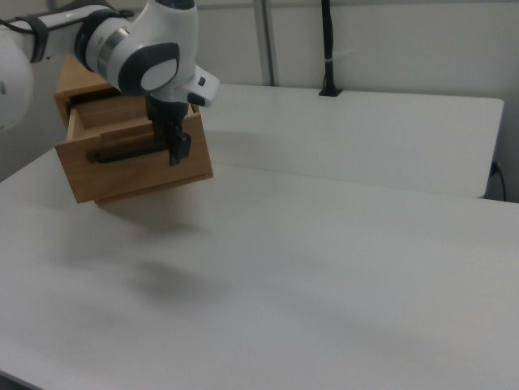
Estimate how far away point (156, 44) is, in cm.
73.1
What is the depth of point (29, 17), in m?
0.688
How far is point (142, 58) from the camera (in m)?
0.715
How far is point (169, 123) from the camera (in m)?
0.922
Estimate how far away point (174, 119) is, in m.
0.906
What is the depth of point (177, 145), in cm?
92.2
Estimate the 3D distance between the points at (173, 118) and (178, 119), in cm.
1.0
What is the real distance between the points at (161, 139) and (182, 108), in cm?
16.0
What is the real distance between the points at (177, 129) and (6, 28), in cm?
35.1
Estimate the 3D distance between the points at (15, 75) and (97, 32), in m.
0.198
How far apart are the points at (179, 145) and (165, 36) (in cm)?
23.0
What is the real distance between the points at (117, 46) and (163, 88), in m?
0.136
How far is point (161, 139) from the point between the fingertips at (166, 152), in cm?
3.3
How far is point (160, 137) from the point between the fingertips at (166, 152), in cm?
3.5
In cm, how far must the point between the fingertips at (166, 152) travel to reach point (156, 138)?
3.6
